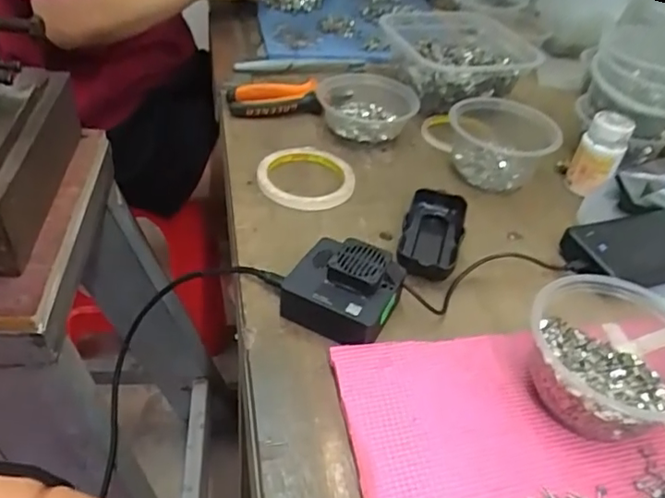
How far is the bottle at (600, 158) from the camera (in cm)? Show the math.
Endpoints: (617, 112), (580, 196)
Actual size ≈ 9.6 cm
Apparent size = √((617 - 580)² + (196 - 112)²) = 92 px
Focal length ≈ 580 px
Distance from the camera = focal length × actual size / apparent size = 580 × 9.6 / 92 = 60.5 cm
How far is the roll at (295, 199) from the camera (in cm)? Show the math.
Endpoints: (256, 177), (355, 177)
Actual size ≈ 10.1 cm
Apparent size = 355 - 256 = 99 px
Distance from the camera = focal length × actual size / apparent size = 580 × 10.1 / 99 = 59.2 cm
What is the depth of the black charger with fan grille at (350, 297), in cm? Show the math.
Endpoints: (295, 266), (392, 311)
Actual size ≈ 8.3 cm
Apparent size = √((392 - 295)² + (311 - 266)²) = 107 px
Distance from the camera = focal length × actual size / apparent size = 580 × 8.3 / 107 = 45.0 cm
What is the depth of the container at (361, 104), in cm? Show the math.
Endpoints: (318, 102), (419, 102)
Actual size ≈ 11.8 cm
Apparent size = 419 - 318 = 101 px
Distance from the camera = focal length × actual size / apparent size = 580 × 11.8 / 101 = 67.8 cm
